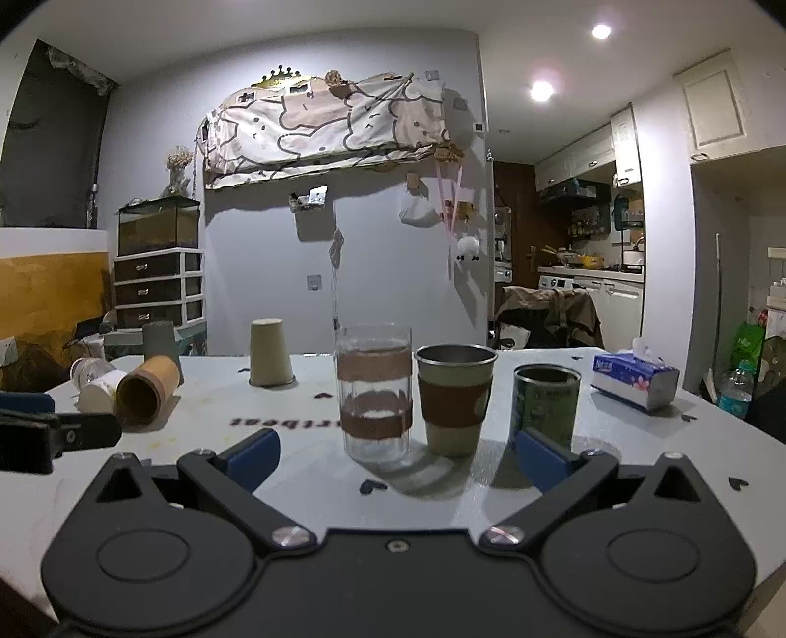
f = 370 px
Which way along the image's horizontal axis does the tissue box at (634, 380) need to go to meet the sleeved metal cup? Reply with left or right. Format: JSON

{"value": "left"}

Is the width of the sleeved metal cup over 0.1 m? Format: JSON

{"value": false}

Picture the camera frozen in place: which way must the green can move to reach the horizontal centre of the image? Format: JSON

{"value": "left"}

